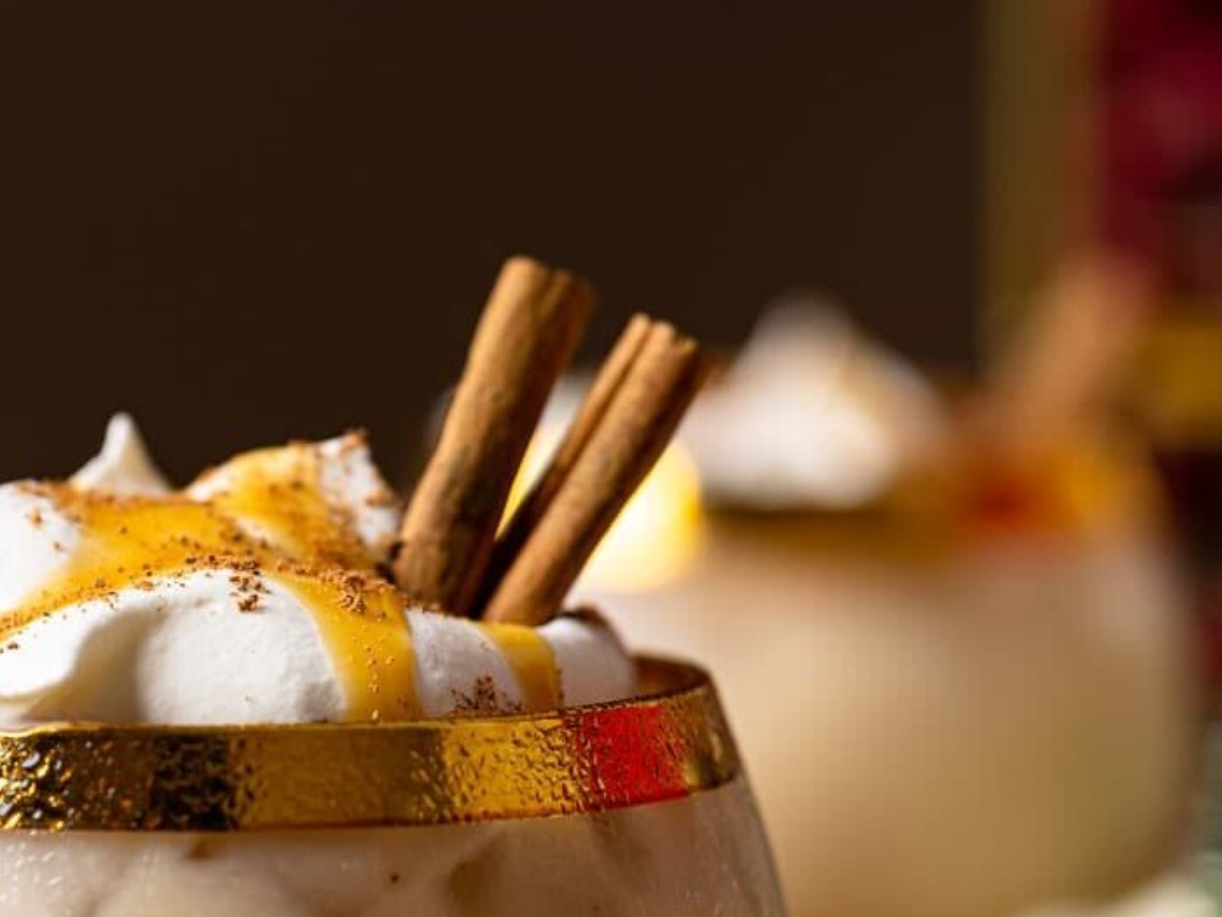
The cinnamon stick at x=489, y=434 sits 45 centimetres from the camera.
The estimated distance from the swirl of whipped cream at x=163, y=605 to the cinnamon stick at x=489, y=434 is 5 centimetres.
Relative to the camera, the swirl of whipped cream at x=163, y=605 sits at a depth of 40 centimetres.
